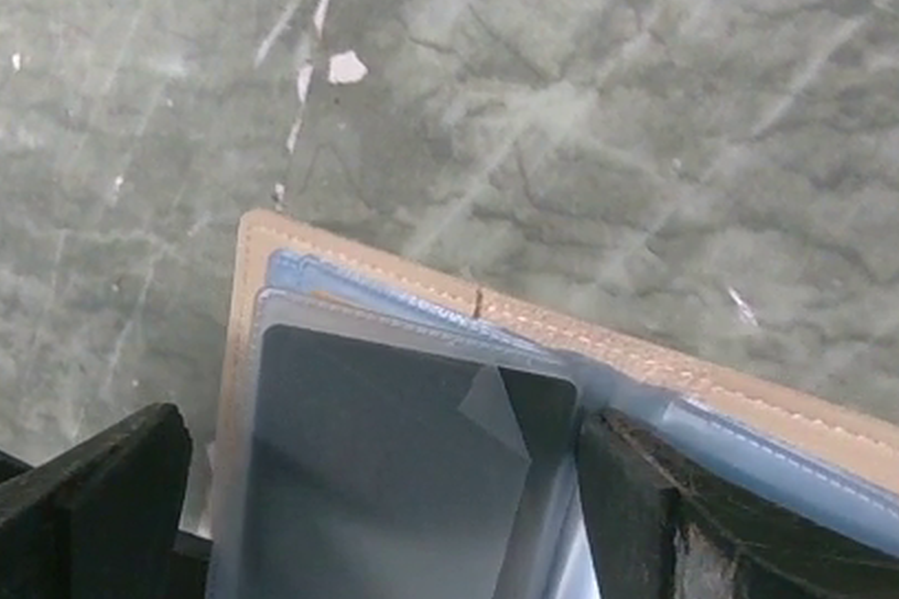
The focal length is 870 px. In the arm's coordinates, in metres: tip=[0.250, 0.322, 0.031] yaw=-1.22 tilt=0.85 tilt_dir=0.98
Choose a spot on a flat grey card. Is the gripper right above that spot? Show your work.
Flat grey card: pixel (388, 547)
Going straight down, the gripper lands at: (408, 412)
Error right in the image ~ -0.005 m
Error up in the image ~ -0.028 m
Image right, in the arm's axes = (cos(yaw), sin(yaw)) = (cos(-1.22), sin(-1.22)) = (0.344, -0.939)
Image up, in the arm's axes = (-sin(yaw), cos(yaw)) = (0.939, 0.344)
Move = error right * image right + error up * image up = -0.005 * (0.344, -0.939) + (-0.028) * (0.939, 0.344) = (-0.028, -0.005) m
Goal = tip + move = (0.250, 0.322) + (-0.028, -0.005) = (0.222, 0.317) m
Distance to move = sqrt((-0.028)**2 + (-0.005)**2) = 0.028 m
Lined up (within 0.02 m)? 0.028 >= 0.02, so no
